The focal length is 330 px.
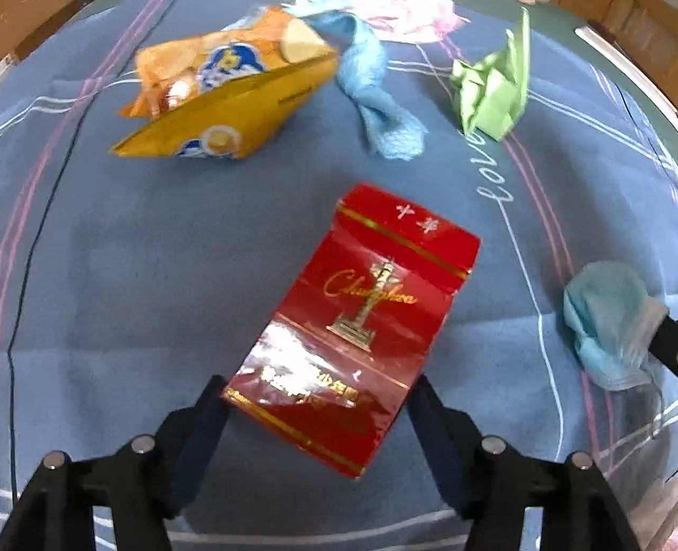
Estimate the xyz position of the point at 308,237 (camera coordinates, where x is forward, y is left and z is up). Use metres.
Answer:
(0.151, 0.014, 0.018)

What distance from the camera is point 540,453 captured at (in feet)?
0.38

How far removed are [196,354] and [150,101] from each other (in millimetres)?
138

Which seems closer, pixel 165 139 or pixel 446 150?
pixel 165 139

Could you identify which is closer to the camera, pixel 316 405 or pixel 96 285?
pixel 316 405

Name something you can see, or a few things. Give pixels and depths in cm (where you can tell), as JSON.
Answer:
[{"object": "blanket", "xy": [117, 274], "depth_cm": 13.2}, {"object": "folded green paper", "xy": [490, 88], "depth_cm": 16.8}, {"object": "orange-yellow foil snack bag", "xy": [223, 104], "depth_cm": 13.0}, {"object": "pink-white wrapper", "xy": [399, 9]}, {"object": "mask", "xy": [606, 328]}, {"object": "red pack", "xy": [357, 328], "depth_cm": 11.3}]

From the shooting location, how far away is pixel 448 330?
0.14m

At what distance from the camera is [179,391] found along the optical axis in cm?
11.4

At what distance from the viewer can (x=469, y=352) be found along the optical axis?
0.14 m

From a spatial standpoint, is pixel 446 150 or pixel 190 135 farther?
pixel 446 150

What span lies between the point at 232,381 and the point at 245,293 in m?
0.04

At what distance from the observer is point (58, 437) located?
94mm

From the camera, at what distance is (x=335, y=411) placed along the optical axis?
100mm

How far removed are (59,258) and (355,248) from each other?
160mm

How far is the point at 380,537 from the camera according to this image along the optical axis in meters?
0.10

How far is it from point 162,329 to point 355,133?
15.3 centimetres

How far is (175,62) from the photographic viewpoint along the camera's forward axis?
0.13 metres

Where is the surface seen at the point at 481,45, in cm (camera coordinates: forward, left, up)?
(29.1, -17.4, 27.6)
